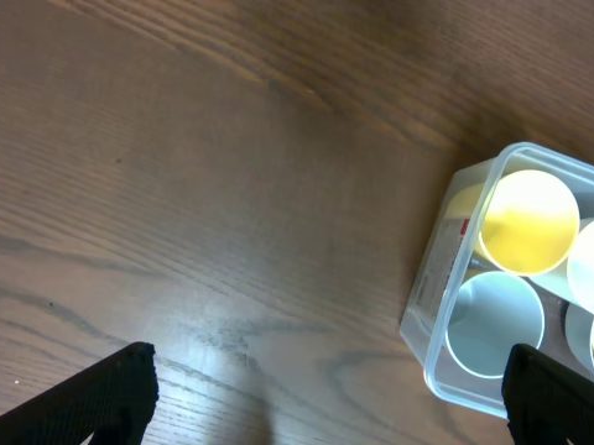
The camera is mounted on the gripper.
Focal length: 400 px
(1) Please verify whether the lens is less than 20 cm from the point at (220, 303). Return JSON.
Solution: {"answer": false}
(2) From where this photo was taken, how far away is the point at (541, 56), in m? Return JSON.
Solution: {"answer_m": 0.361}
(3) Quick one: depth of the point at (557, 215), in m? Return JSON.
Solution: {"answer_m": 0.277}
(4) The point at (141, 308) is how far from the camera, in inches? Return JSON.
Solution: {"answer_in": 13.7}
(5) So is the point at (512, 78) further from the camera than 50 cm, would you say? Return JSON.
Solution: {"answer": false}
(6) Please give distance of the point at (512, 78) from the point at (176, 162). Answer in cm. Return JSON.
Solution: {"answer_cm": 31.4}
